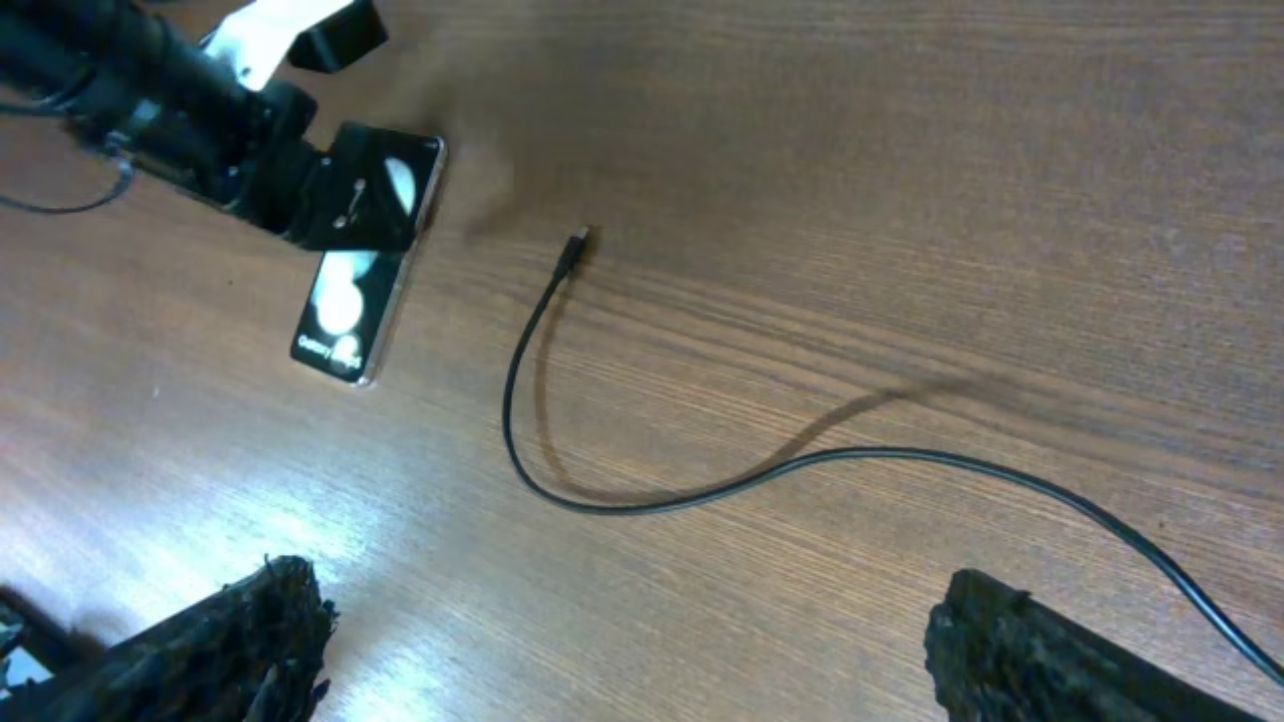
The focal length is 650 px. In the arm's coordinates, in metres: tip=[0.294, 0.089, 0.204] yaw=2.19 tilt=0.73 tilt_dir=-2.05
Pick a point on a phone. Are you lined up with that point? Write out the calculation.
Phone: pixel (354, 299)
Spot straight below the gripper: (819, 531)
Gap right in the picture ≈ -0.284 m
Gap up in the picture ≈ 0.136 m
Picture right, in the arm's axes = (cos(yaw), sin(yaw)) = (cos(2.19), sin(2.19)) = (-0.580, 0.814)
Picture up, in the arm's axes = (-sin(yaw), cos(yaw)) = (-0.814, -0.580)
Move = gap right × picture right + gap up × picture up = -0.284 × (-0.580, 0.814) + 0.136 × (-0.814, -0.580) = (0.054, -0.310) m
Target = tip + move = (0.294, 0.089) + (0.054, -0.310) = (0.348, -0.221) m
Length of the move = √(0.054² + (-0.310)²) = 0.315 m
Lined up (within 0.02 m)? 0.315 ≥ 0.02, so no
